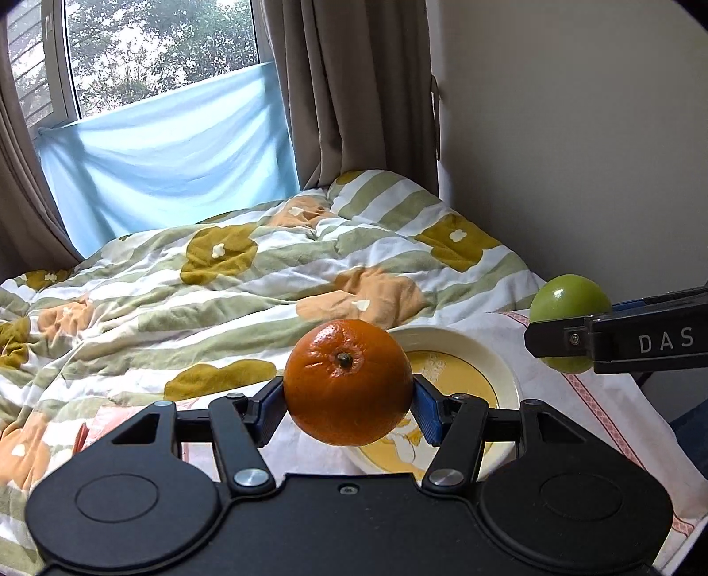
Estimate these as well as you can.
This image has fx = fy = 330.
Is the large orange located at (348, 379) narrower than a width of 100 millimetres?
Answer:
Yes.
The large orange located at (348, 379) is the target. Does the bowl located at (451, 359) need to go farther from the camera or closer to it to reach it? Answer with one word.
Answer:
closer
